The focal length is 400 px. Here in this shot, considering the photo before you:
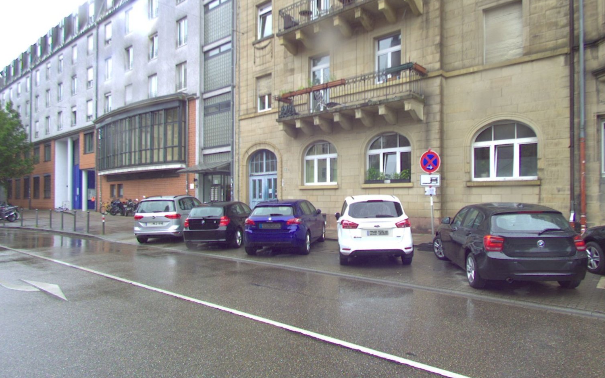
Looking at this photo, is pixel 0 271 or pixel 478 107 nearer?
pixel 0 271

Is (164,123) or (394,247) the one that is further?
(164,123)

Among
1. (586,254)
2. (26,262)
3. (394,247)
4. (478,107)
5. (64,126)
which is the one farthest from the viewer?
(64,126)

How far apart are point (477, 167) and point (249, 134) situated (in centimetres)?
1151

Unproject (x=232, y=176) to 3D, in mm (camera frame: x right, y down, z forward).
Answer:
(-3684, -625, 21415)

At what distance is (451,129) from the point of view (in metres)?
13.7

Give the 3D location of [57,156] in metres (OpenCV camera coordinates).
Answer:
(-24.72, -3.14, 41.10)

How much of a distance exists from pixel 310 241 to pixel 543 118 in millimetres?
7770

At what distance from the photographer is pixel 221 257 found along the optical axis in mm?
11212

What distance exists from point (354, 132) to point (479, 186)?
513 centimetres

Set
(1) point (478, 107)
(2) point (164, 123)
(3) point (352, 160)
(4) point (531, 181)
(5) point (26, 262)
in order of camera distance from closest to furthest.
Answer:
(5) point (26, 262), (4) point (531, 181), (1) point (478, 107), (3) point (352, 160), (2) point (164, 123)

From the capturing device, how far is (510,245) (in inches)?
248

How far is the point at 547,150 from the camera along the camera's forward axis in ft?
38.6

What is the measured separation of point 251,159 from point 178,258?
815 centimetres

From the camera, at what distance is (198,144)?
23924 mm

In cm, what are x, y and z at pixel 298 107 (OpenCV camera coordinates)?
(-20, -351, 1794)

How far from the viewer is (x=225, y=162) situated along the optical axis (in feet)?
73.9

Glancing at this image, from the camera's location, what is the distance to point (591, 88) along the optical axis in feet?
36.3

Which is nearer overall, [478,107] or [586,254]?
[586,254]

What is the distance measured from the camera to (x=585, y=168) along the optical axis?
11021 mm

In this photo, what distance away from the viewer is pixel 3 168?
38633mm

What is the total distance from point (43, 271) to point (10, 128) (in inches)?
1509

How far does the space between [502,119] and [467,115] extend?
3.59 ft
